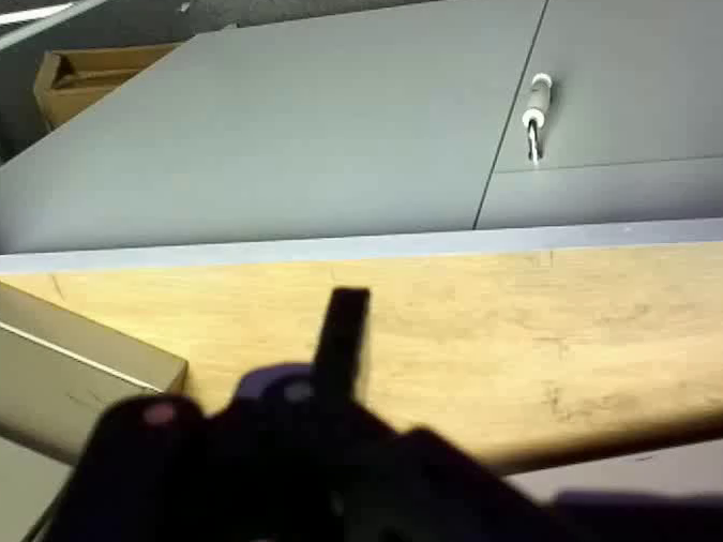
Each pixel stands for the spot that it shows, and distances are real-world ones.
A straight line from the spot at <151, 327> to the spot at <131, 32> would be 1.037 m long.
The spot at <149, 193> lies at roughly 0.756 m from the camera.
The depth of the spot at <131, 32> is 1.514 m.
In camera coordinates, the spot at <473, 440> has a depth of 0.611 m.
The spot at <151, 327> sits 0.644 m from the camera.
